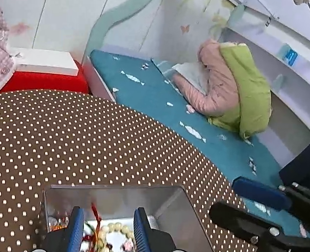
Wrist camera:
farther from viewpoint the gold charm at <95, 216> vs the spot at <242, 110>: The spot at <242, 110>
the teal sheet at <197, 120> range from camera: 1.32 m
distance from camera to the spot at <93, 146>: 0.31 m
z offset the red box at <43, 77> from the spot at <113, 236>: 0.89 m
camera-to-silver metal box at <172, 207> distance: 0.24 m
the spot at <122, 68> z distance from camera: 1.42 m
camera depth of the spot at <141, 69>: 1.55 m
